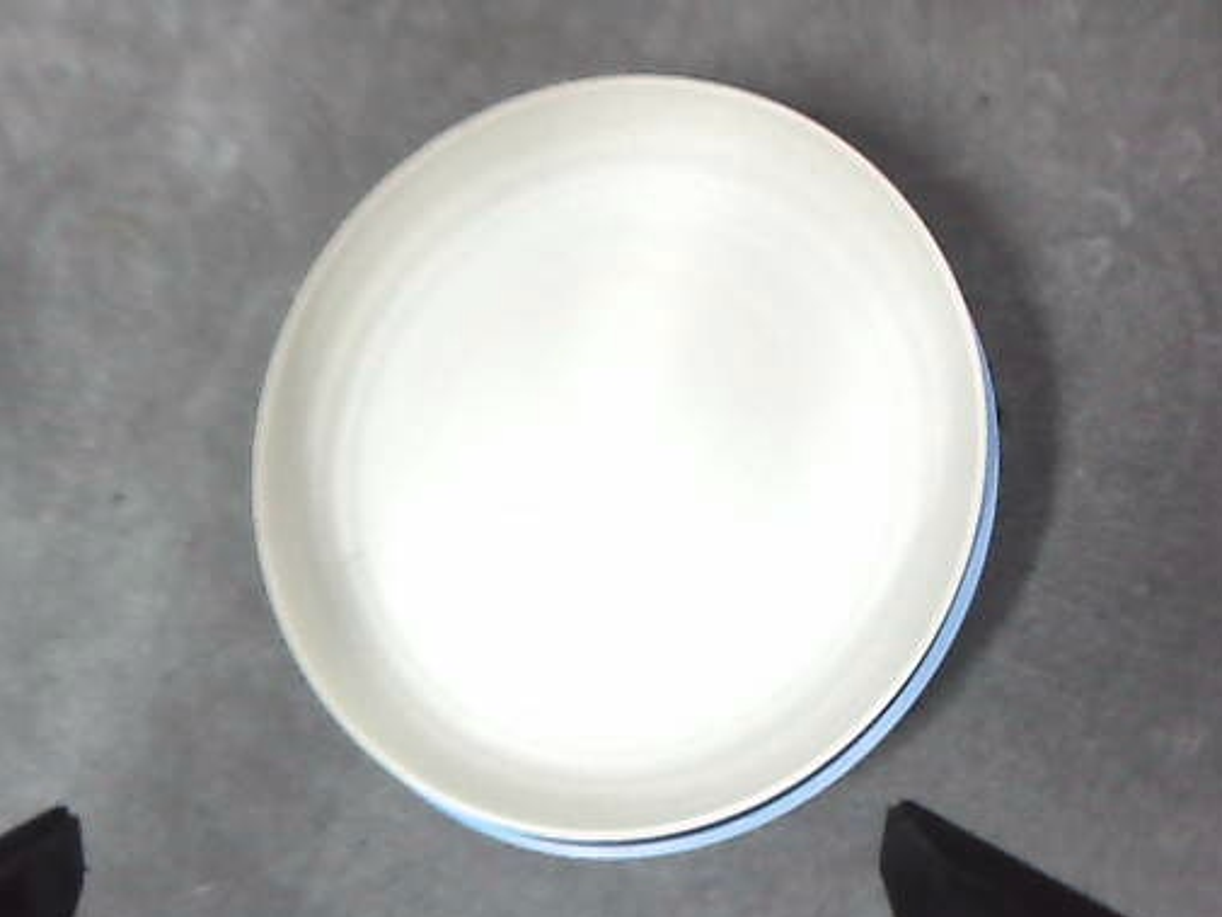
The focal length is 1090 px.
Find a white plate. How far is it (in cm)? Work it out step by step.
Pixel: (620, 448)
Edge pixels: (353, 740), (899, 194)
Size in pixels = sqrt((899 - 353)^2 + (740 - 194)^2) = 772 px
Actual size: about 20.5 cm
Depth = focal length * actual size / size in pixels = 1090 * 20.5 / 772 = 28.9 cm
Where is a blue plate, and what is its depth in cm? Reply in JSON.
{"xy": [705, 838], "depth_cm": 27.3}
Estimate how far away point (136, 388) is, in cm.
41.5
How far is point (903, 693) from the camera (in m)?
0.260
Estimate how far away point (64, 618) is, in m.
0.416
